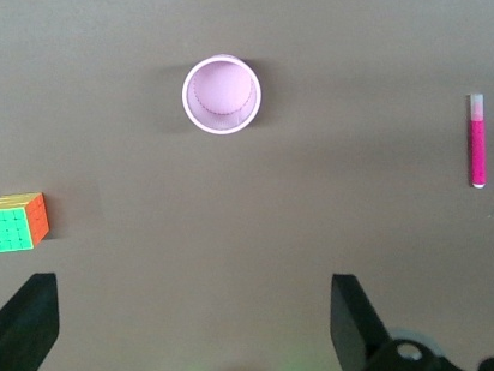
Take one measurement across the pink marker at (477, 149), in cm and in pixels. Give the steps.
True span: about 13.1 cm
Endpoints: (476, 94), (479, 187)
Span in pixels = sqrt((479 - 476)^2 + (187 - 94)^2) = 93 px
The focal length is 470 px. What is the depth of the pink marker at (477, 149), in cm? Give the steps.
Distance from the camera = focal length * true span / span in pixels = 470 * 13.1 / 93 = 66.2 cm
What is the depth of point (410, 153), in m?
0.646
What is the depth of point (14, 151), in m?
0.656
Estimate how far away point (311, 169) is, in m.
0.653
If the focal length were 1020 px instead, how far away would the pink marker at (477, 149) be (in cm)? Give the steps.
Distance from the camera = focal length * true span / span in pixels = 1020 * 13.1 / 93 = 143.7 cm
